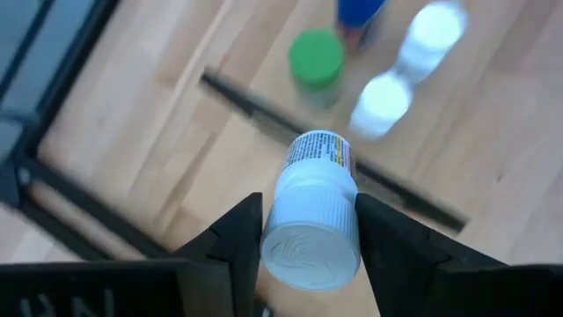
[request] left or right: which way should the white cap at x=385, y=97 move to be centred horizontally in the shot?
[reply] left
[request] is the white cap at x=385, y=97 more than 0.05 metres across
[reply] no
[request] To put the white-capped bottle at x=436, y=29 at the white cap at x=385, y=97, which way in the frame must it move? Answer with up or down.
[reply] down
[request] Should the white-capped bottle be slid right or left to be centred horizontally, assuming the camera doesn't move?
[reply] left
